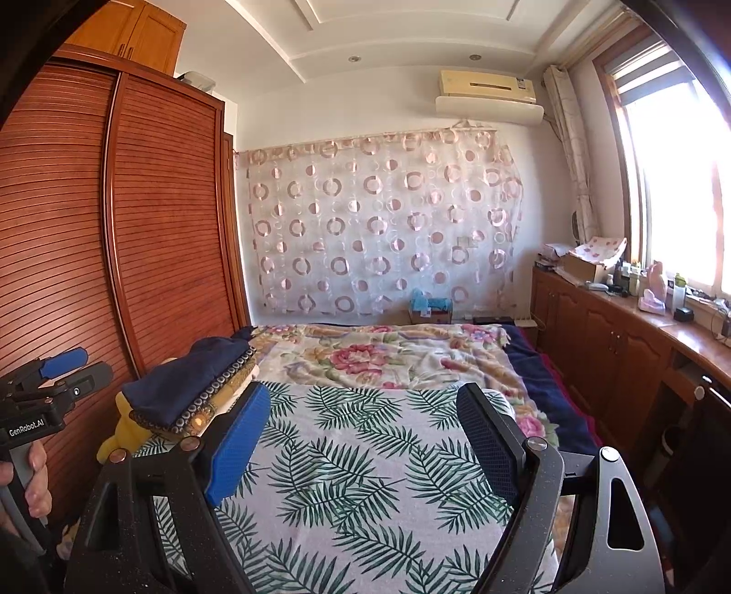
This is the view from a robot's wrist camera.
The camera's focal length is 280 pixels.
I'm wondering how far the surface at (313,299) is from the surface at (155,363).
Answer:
1.529 m.
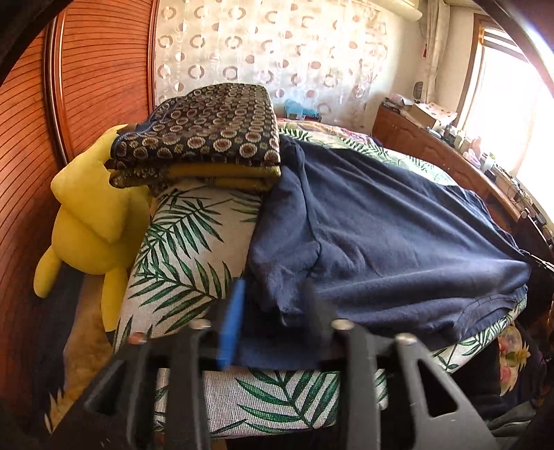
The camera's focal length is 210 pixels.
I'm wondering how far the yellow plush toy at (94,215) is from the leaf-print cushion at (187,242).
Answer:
0.231 m.
